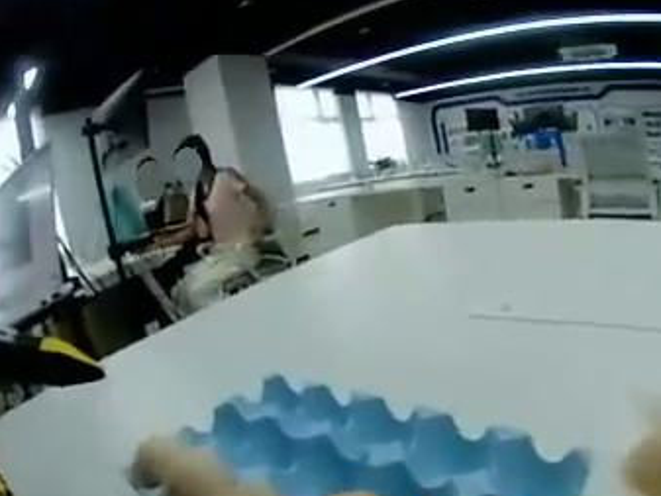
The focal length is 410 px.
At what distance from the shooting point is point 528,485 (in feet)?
0.524

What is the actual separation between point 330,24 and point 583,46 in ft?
12.663

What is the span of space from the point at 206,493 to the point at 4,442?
38.0 centimetres

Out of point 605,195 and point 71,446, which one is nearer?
point 71,446

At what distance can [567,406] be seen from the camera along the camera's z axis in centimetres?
23.6

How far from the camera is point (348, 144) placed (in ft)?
20.062

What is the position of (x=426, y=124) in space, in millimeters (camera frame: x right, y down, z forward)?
(1505, -2030, 6319)

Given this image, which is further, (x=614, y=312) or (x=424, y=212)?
(x=424, y=212)

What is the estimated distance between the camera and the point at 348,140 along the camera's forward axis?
19.941 ft

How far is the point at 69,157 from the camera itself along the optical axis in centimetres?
386.5

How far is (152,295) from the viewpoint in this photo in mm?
2076

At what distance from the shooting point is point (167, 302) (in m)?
2.109

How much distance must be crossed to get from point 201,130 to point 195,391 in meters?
4.531

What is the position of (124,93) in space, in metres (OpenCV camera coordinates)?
(-0.897, -0.717, 1.570)

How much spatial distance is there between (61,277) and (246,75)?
4.343 meters

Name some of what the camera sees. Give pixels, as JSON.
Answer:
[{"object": "blue egg tray", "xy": [405, 447]}]

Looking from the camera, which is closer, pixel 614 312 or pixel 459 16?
pixel 614 312

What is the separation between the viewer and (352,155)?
6.059 m
